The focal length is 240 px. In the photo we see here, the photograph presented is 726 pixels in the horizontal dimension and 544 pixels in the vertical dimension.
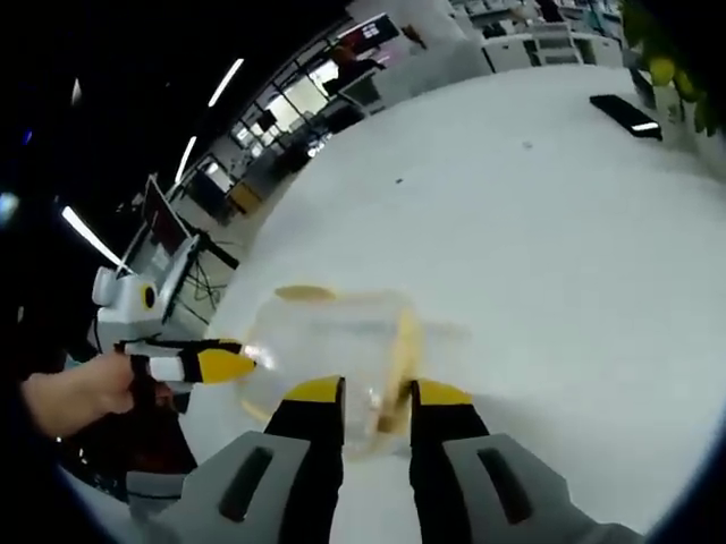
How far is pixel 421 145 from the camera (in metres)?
0.407

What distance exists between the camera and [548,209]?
0.614 ft

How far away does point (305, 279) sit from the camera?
353 mm

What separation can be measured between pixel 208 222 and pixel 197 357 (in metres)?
5.763

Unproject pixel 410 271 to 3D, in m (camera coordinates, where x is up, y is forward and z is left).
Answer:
(0.005, 0.247, -0.038)

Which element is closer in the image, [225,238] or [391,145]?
[391,145]

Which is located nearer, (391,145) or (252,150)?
(391,145)

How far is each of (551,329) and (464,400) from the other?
10.9cm

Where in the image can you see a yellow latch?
(403, 351)

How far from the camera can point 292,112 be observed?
13.630ft

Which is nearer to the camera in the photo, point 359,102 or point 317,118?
point 359,102

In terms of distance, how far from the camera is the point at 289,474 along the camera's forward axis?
0.042m

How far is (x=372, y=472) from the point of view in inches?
5.70

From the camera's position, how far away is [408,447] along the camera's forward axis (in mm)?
146

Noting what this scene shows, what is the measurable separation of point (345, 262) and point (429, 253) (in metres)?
0.121

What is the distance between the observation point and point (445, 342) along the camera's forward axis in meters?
0.183

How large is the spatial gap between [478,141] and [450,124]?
5.06 inches

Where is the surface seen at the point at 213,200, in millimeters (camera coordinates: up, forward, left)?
(1753, 4474, 3676)

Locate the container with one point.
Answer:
(329, 346)
